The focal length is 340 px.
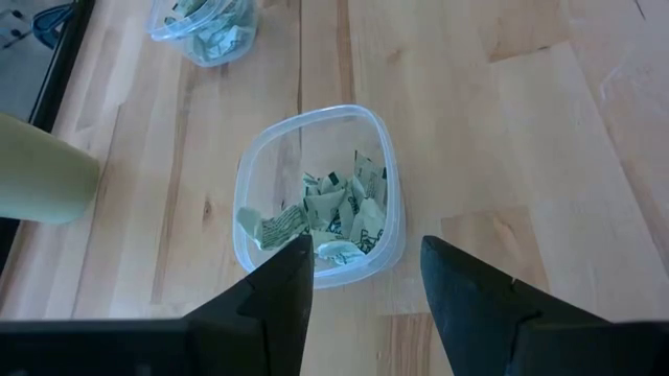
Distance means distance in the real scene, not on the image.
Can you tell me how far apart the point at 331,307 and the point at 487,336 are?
137 mm

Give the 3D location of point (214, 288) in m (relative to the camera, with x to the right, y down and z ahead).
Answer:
(-0.085, 0.068, 0.235)

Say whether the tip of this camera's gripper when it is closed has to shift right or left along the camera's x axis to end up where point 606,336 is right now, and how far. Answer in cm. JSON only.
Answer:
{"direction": "right", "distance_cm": 2.3}

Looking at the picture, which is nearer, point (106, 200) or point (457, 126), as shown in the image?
point (457, 126)

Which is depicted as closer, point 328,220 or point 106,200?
point 328,220

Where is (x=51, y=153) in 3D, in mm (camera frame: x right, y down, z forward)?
(-262, -35, 306)

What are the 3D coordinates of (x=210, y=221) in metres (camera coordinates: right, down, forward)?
(-0.097, 0.023, 0.258)

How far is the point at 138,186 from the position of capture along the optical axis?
1.021ft

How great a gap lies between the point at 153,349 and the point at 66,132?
0.490 metres

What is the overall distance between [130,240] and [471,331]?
300mm

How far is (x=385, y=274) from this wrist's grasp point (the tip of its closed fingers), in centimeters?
8.6

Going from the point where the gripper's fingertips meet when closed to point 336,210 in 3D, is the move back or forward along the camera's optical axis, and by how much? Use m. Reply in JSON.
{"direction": "forward", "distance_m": 0.062}

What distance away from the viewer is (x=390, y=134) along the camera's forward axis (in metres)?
0.219

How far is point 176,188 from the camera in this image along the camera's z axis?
11.33 inches

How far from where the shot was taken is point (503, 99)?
195mm

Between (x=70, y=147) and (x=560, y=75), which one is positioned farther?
(x=70, y=147)

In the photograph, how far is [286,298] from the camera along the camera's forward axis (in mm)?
72

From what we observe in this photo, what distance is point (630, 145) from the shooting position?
16.1cm

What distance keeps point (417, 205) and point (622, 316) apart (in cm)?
10.2

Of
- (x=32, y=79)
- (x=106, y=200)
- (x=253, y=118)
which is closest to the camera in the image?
(x=253, y=118)

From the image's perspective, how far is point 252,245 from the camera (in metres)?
0.166

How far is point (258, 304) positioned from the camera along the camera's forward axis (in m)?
0.063

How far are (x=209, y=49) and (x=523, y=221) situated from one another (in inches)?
11.06

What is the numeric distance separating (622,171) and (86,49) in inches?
23.79

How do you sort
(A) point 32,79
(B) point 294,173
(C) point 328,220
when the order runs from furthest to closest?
(A) point 32,79
(B) point 294,173
(C) point 328,220

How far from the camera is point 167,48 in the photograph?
0.375 meters

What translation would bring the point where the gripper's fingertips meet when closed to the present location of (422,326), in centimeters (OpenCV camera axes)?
(3.3, 5.0, 6.3)
